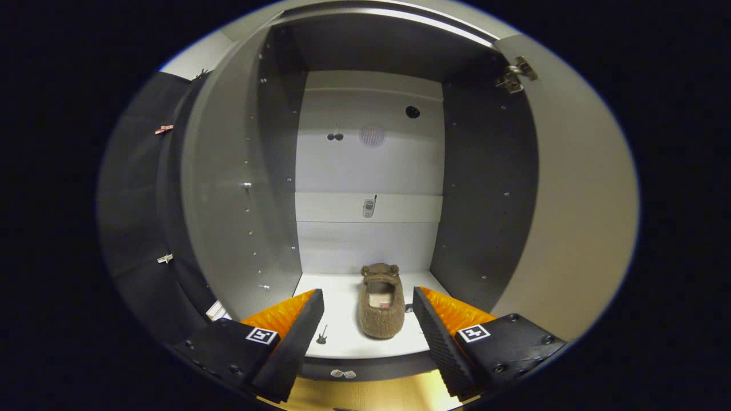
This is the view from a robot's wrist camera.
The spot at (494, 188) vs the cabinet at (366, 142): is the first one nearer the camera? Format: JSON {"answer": true}
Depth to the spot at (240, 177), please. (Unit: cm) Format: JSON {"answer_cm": 16.7}
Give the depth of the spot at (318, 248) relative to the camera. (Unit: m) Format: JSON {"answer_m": 0.425}
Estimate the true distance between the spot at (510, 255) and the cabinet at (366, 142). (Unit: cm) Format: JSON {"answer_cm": 37.0}
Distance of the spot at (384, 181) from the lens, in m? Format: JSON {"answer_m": 0.406}
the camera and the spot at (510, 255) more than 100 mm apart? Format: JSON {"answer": true}
